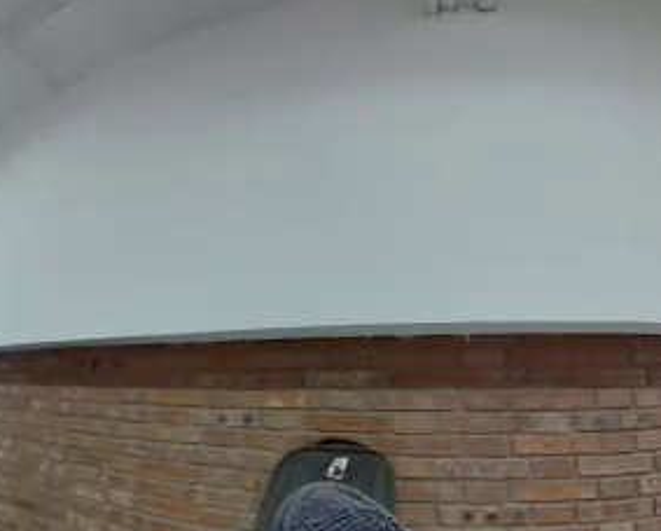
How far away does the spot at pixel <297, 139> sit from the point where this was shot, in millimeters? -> About 1129 millimeters from the camera.
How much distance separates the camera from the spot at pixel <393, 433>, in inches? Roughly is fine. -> The spot at pixel <393, 433> sits about 32 inches away.
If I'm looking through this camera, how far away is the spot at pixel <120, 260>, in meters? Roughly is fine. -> Looks like 1.08 meters.
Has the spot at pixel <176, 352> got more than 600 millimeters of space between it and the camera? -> yes
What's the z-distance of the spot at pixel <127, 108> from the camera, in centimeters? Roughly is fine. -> About 150 centimeters.
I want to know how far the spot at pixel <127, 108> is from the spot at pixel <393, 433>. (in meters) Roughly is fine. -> Close to 1.73 meters.
